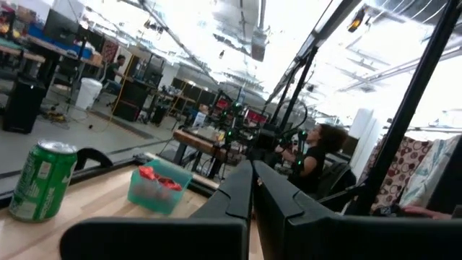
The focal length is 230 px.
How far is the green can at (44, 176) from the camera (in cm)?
34.8
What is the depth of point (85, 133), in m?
3.619
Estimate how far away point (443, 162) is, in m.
2.236
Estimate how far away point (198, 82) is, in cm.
568.4
